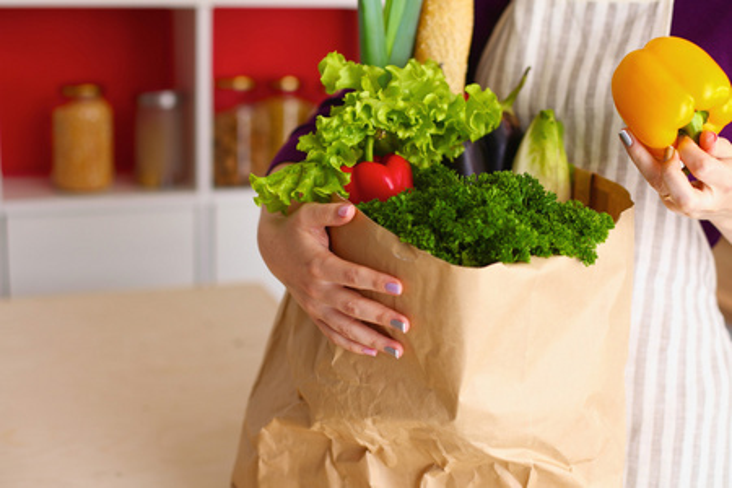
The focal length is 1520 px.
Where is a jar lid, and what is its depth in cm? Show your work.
Location: (160, 98)
Edge pixels: (137, 100), (181, 98)
Span in pixels = √((181 - 137)² + (100 - 98)²) = 44 px
True span ≈ 7.1 cm
Distance from the camera = focal length · true span / span in pixels = 1520 · 7.1 / 44 = 245.3 cm
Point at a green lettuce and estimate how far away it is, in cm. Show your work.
Location: (381, 127)
Edge pixels: (251, 179), (492, 91)
Span in pixels = √((492 - 251)² + (179 - 91)²) = 257 px
True span ≈ 23.5 cm
Distance from the camera = focal length · true span / span in pixels = 1520 · 23.5 / 257 = 139.0 cm
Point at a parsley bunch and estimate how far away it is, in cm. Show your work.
Location: (488, 220)
Edge pixels: (361, 204), (609, 230)
Span in pixels = √((609 - 361)² + (230 - 204)²) = 249 px
True span ≈ 21.0 cm
Distance from the camera = focal length · true span / span in pixels = 1520 · 21.0 / 249 = 128.2 cm
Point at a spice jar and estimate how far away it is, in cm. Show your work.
Location: (236, 132)
Edge pixels: (236, 184), (238, 77)
Span in pixels = √((238 - 236)² + (184 - 77)²) = 107 px
True span ≈ 18.0 cm
Distance from the camera = focal length · true span / span in pixels = 1520 · 18.0 / 107 = 255.7 cm
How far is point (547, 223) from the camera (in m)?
1.283
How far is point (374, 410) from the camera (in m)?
1.337
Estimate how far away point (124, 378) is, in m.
1.655
